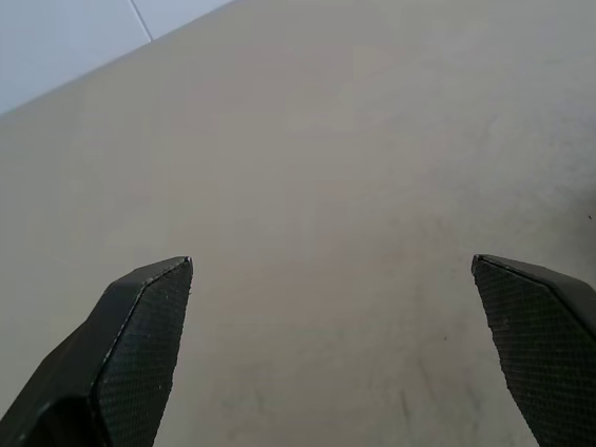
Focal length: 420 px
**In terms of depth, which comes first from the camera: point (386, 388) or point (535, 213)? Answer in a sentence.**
Of point (386, 388) and point (535, 213), the lower depth value goes to point (386, 388).

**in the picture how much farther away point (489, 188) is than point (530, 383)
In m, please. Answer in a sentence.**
Taking point (530, 383) as the reference, point (489, 188) is farther away by 0.128 m.

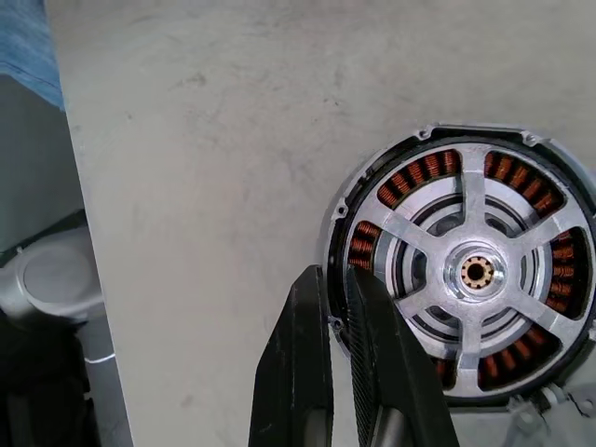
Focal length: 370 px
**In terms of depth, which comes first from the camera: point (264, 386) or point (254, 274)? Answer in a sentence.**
Of point (264, 386) and point (254, 274), the lower depth value goes to point (264, 386).

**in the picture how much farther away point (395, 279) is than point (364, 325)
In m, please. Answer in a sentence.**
Taking point (364, 325) as the reference, point (395, 279) is farther away by 0.030 m.

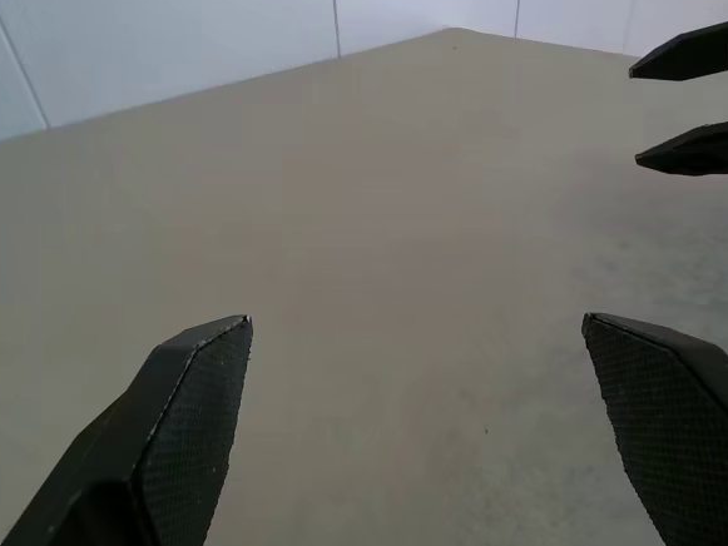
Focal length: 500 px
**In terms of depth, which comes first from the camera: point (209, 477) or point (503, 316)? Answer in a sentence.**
Of point (209, 477) and point (503, 316), the lower depth value goes to point (209, 477).

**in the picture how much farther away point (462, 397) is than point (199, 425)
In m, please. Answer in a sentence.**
Taking point (199, 425) as the reference, point (462, 397) is farther away by 0.137 m.

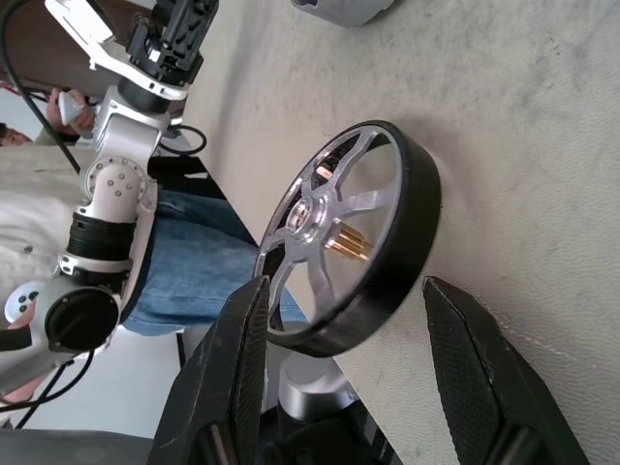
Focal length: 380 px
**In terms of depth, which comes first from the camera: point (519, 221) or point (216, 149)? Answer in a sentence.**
Of point (519, 221) and point (216, 149), the lower depth value goes to point (519, 221).

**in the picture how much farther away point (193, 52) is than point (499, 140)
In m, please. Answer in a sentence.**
Taking point (499, 140) as the reference, point (193, 52) is farther away by 0.200 m.

